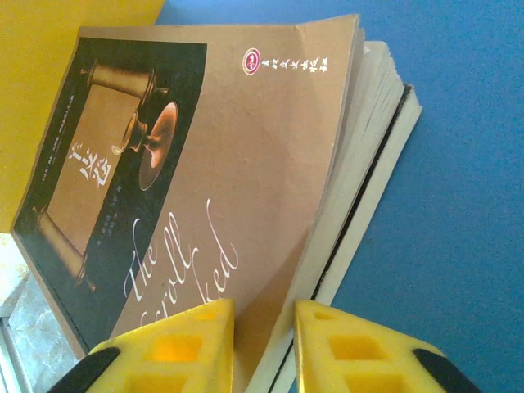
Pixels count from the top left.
Q: Moving the brown book horizontally to reach the blue board @ <435, 273>: right or left?
A: right
Q: Down or up: in the picture, where is the blue board @ <435, 273> compared with the brown book?
A: down
Q: Is a 55 millimetres forward movement of the gripper going to overshoot the brown book with the fingertips? Answer yes or no.
A: yes
